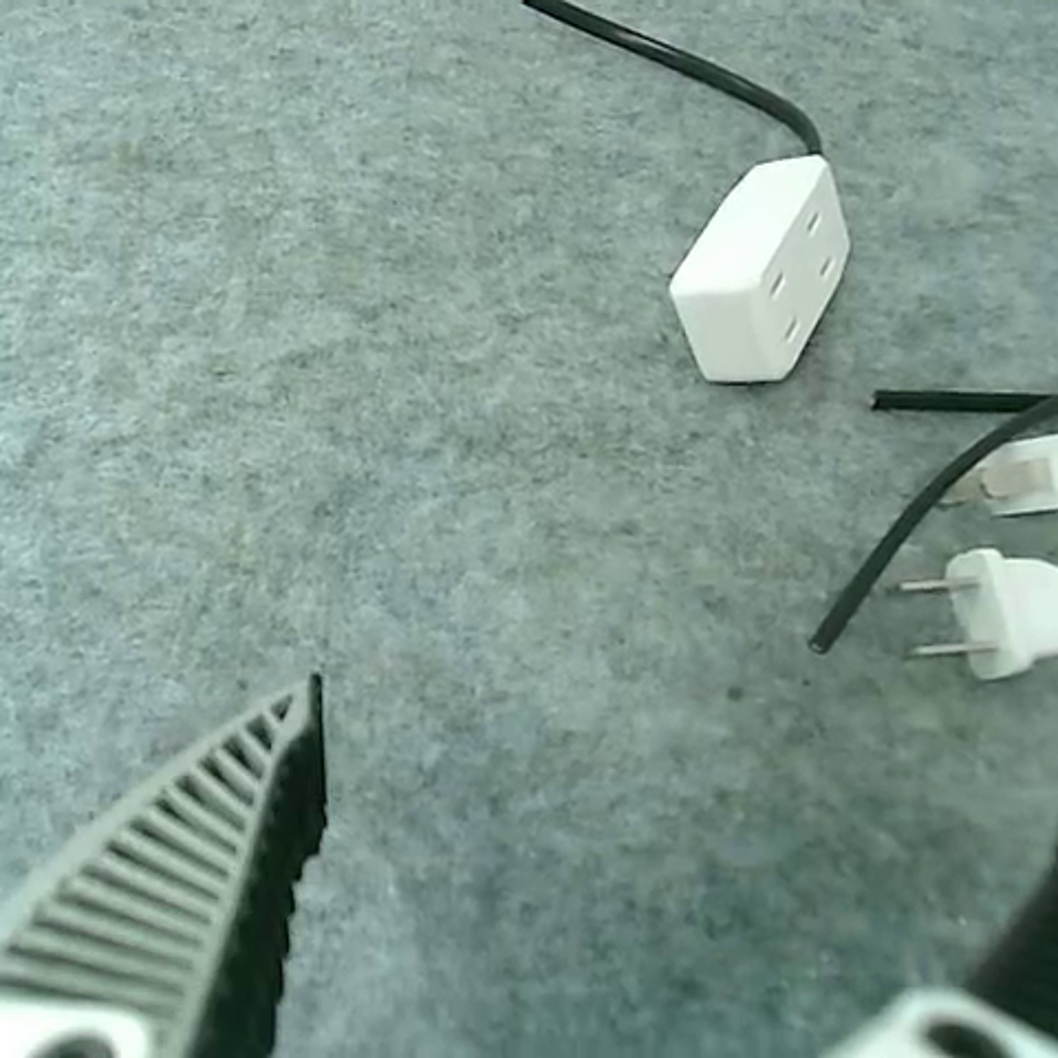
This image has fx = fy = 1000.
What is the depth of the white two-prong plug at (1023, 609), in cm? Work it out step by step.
True span ≈ 1.7 cm
Endpoints: (1013, 560), (1034, 664)
Span in the image = √((1034 - 1013)² + (664 - 560)²) = 106 px
Depth = focal length · true span / span in the image = 1000 · 1.7 / 106 = 16.0 cm
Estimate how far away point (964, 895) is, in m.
0.166
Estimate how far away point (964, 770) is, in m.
0.174
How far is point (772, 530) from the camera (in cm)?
19.0
